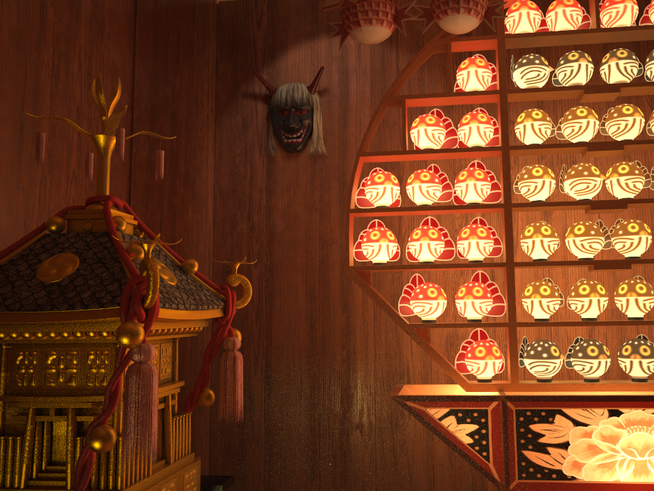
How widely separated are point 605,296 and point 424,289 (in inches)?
25.7

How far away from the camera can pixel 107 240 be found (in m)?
1.46

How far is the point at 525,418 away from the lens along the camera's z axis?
2040 millimetres

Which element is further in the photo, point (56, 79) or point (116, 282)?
point (56, 79)

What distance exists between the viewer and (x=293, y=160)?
309 centimetres

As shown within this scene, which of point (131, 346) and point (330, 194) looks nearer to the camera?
point (131, 346)

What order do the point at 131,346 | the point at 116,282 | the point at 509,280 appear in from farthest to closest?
the point at 509,280 > the point at 116,282 > the point at 131,346

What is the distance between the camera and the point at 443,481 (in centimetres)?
279

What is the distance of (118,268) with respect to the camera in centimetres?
138

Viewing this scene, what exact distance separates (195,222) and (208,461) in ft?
3.72

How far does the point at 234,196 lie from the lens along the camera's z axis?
3.14 meters

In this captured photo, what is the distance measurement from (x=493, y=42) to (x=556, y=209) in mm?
697

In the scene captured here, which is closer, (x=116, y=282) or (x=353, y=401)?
(x=116, y=282)

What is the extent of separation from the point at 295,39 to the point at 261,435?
1968mm

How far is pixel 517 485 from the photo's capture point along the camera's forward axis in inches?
79.5

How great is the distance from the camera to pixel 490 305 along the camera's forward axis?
7.38 ft

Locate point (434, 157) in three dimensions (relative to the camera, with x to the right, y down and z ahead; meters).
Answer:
(0.42, -0.35, 2.38)

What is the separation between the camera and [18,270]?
1.43 metres

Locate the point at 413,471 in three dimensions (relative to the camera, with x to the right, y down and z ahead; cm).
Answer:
(40, 104, 282)

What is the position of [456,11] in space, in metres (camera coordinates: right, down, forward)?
(0.45, -0.81, 2.09)

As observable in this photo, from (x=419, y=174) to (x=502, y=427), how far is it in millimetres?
962

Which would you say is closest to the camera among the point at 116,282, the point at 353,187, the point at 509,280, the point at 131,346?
the point at 131,346

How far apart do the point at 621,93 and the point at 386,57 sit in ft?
3.92
